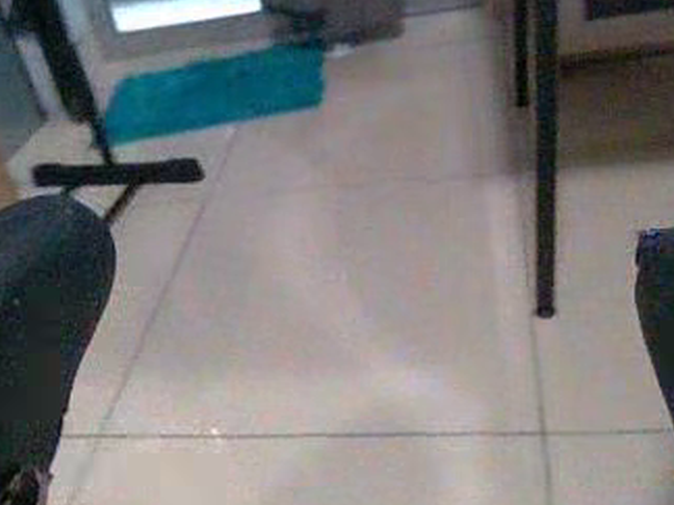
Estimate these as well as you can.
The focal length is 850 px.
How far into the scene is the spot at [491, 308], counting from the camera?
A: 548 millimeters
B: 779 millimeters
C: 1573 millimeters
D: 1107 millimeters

D: 1107 millimeters

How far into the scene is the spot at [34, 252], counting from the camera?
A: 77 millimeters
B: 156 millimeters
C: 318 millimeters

A: 77 millimeters

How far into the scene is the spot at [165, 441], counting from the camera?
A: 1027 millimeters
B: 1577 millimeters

A: 1027 millimeters

